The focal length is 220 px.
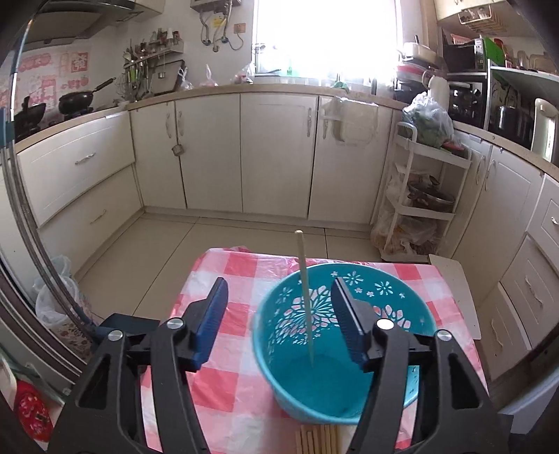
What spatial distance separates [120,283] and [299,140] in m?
1.123

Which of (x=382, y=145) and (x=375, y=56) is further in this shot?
(x=375, y=56)

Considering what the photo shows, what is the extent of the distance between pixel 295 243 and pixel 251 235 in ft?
0.795

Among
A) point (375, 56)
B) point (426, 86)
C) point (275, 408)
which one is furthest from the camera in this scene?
point (375, 56)

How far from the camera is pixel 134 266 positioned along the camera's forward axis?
91.8 centimetres

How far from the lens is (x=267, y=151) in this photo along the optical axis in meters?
1.020

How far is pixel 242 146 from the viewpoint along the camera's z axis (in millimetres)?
1022

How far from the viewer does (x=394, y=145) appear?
0.872 meters

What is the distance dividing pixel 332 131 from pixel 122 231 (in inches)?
53.21

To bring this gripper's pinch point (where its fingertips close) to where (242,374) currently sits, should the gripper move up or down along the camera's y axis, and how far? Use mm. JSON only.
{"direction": "down", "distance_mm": 149}

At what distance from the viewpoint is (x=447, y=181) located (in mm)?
852

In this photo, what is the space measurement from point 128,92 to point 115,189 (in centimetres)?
90.3

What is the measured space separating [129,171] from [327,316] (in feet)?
4.556

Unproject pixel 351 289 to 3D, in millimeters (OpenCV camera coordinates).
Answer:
(66, 57, 181)

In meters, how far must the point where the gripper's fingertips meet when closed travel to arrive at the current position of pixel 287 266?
0.257

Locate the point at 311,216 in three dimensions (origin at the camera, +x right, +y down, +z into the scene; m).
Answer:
(0.189, -0.058, 1.195)

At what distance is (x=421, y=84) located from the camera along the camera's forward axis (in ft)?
2.704

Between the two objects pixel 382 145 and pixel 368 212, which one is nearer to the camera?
pixel 382 145

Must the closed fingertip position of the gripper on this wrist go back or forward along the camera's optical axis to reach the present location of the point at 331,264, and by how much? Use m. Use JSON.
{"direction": "forward", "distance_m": 0.045}

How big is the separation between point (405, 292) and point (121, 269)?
1.196 metres

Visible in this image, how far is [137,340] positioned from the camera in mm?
66

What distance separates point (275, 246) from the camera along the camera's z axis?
3.633 feet

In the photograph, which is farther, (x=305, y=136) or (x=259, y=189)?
(x=259, y=189)

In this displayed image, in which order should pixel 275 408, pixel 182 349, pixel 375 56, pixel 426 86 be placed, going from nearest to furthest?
1. pixel 182 349
2. pixel 275 408
3. pixel 426 86
4. pixel 375 56

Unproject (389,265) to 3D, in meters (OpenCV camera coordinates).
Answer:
(0.223, 0.078, 0.387)

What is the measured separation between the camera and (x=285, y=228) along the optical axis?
1238 millimetres

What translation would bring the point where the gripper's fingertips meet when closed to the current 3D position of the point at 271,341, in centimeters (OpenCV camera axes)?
(-0.5, 6.5, 3.9)
